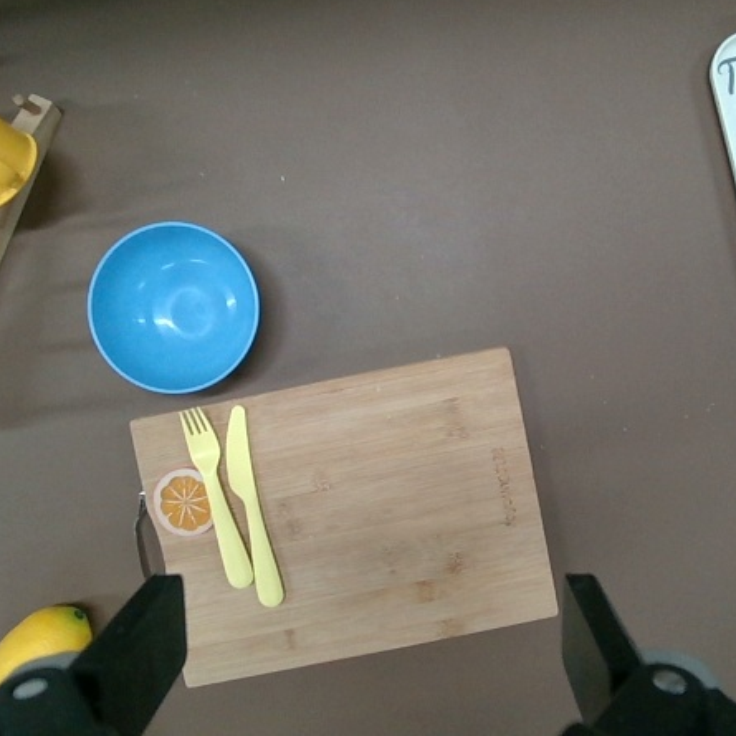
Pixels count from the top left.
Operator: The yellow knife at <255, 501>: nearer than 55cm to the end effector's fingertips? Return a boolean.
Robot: True
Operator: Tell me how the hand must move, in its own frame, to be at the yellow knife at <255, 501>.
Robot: Left: 12.6cm, down: 10.3cm and forward: 37.1cm
